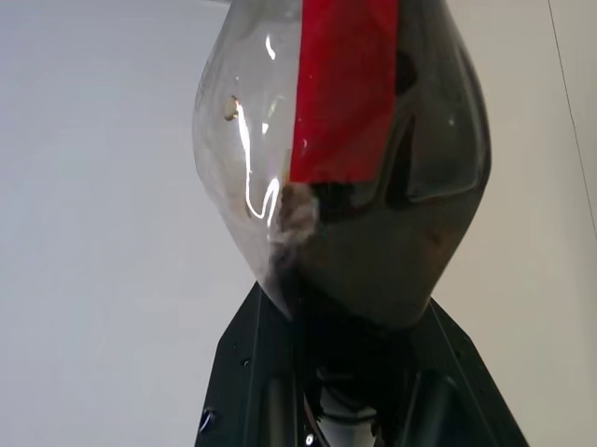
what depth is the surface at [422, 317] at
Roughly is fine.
0.07 metres.
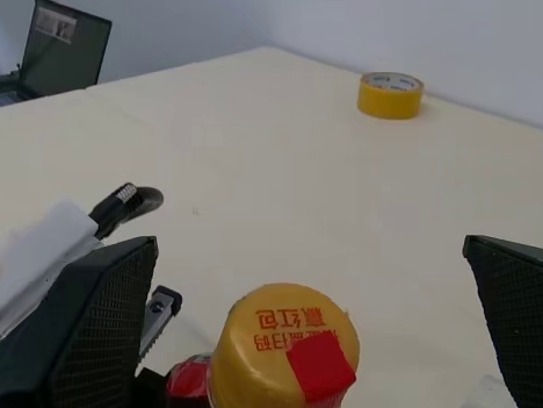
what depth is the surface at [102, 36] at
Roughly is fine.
0.88 metres.
